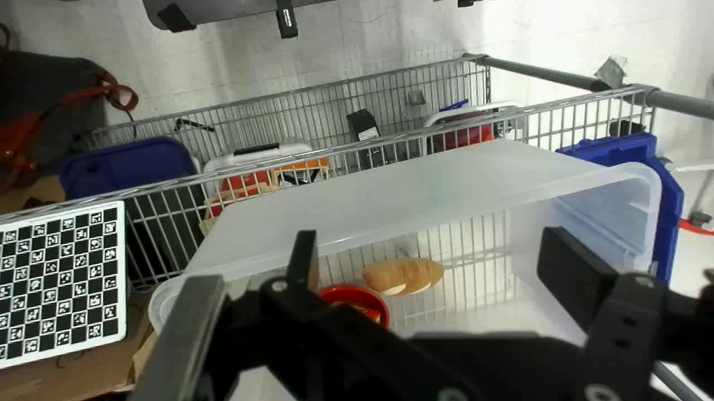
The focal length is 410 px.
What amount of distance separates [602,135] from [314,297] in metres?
0.750

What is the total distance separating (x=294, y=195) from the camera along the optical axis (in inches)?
24.16

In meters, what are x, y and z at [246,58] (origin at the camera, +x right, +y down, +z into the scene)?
(-0.340, -0.436, 1.242)

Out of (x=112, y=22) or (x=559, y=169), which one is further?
(x=112, y=22)

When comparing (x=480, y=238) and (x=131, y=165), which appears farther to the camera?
(x=131, y=165)

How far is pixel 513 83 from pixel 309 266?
4.606 feet

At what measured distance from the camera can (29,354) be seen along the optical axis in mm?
529

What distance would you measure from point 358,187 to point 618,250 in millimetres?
335

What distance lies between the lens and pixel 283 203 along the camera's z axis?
586 mm

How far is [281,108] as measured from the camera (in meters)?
1.295

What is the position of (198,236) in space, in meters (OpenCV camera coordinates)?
(-0.259, 0.057, 0.664)

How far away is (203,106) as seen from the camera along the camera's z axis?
1273 mm

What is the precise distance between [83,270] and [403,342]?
0.625m

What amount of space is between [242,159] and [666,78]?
150.7 cm

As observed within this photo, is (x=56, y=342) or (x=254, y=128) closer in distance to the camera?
(x=56, y=342)

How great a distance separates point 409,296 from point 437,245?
0.117 meters

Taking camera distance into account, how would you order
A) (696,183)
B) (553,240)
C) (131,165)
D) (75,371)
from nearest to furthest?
(553,240)
(75,371)
(131,165)
(696,183)

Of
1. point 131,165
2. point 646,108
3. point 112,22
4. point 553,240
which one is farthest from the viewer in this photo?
point 112,22

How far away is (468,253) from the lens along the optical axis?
29.55 inches

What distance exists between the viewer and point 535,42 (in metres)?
1.346

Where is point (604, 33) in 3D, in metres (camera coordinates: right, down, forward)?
(0.823, -0.564, 1.369)

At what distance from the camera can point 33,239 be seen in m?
0.586

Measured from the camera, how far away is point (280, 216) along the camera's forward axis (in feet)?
1.718
